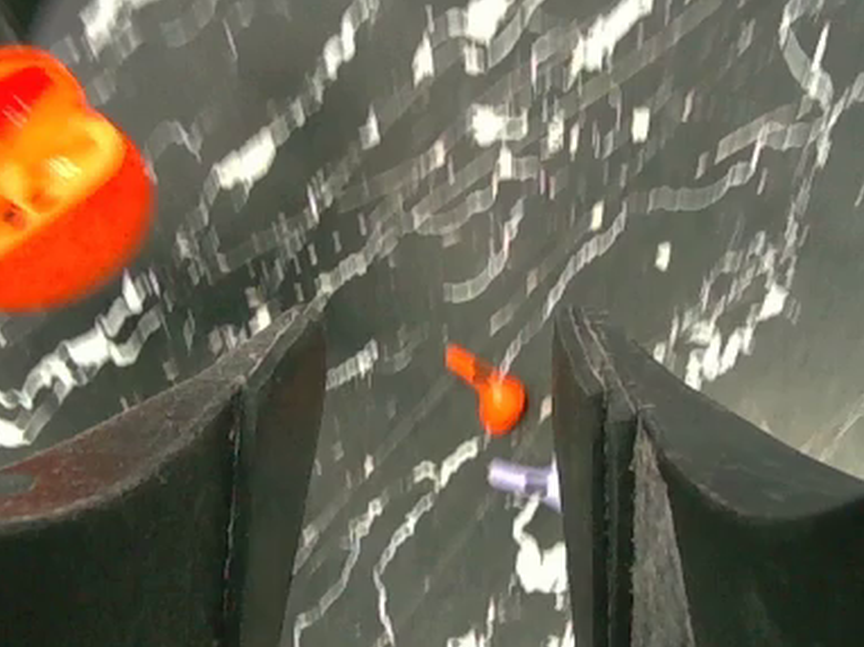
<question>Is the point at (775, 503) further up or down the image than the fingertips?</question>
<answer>Down</answer>
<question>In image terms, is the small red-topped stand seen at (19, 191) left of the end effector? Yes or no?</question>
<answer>Yes</answer>
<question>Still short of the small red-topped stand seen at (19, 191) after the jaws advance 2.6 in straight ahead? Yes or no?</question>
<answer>No</answer>
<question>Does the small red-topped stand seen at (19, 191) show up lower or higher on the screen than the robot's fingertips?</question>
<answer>Higher</answer>
